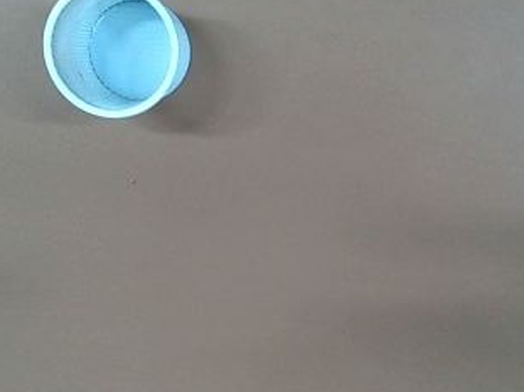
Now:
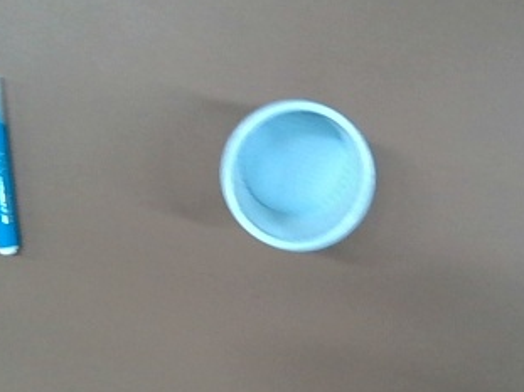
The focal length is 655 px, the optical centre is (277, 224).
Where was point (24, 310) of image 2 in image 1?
out of view
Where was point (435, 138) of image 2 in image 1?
[261, 2]
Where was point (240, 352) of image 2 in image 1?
[131, 236]
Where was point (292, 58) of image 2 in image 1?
out of view
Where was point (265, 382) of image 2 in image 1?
[160, 259]
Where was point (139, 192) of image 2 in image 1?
[6, 105]
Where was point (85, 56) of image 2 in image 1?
out of view
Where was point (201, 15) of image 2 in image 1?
out of view
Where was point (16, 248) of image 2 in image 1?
out of view
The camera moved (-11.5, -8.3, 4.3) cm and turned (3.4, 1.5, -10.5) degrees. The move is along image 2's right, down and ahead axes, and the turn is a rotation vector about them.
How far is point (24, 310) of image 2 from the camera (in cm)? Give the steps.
In image 1: out of view, so can't triangulate
Depth ≈ 51.0 cm
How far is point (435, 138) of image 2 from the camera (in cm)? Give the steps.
In image 1: (261, 2)
Lens distortion: small
With the camera's turn undone = (261, 2) rotated by (-3.4, -1.5, 10.5) degrees = (281, 44)
Parallax in x = 281 - 435 = -154 px
Pixels from centre = 281 - 277 = 4 px
Depth = (focal length · move right - pixels from centre · move ahead) / parallax = (655 · (-11.5) - 4 · 4.3) / (-154) = (-7532.5 - 17.2) / (-154) = -7549.7 / (-154) = 49.0 cm
